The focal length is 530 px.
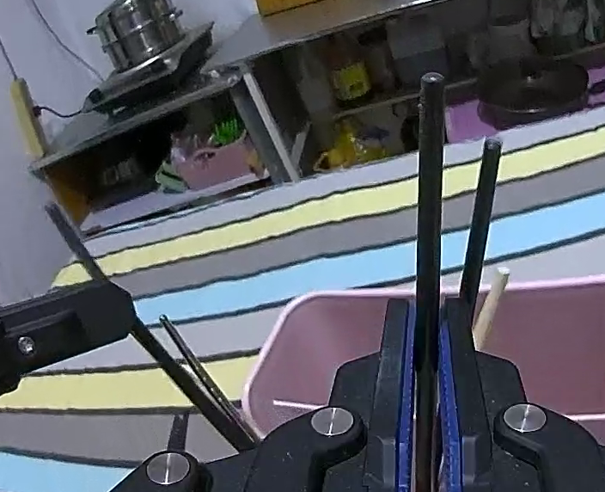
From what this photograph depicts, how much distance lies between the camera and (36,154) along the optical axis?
143.2 cm

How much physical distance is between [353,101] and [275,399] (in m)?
1.406

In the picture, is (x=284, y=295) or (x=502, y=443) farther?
(x=284, y=295)

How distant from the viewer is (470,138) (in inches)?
50.81

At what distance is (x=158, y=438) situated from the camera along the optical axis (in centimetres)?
39.7

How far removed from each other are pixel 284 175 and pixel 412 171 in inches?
33.88

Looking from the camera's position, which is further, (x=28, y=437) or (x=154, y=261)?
(x=154, y=261)

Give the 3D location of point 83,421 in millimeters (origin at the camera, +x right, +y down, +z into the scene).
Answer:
(-210, 165, 448)

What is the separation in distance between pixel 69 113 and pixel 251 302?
4.705 ft

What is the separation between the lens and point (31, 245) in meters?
1.419

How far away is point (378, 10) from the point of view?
3.551ft

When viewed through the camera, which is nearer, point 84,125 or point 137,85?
point 137,85

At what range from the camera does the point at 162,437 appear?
0.396m

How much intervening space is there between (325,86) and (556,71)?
666 millimetres

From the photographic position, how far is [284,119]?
136.9cm

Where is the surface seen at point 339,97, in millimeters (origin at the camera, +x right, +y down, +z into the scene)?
(102, -439, 1533)

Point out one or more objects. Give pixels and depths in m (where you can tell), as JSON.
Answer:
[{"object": "pink utensil holder", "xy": [596, 362], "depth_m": 0.185}, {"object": "wooden chopstick", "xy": [491, 302]}, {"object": "black chopstick", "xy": [484, 225]}, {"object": "striped tablecloth", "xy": [596, 188], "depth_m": 0.398}]

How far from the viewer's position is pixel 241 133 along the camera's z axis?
1.328m
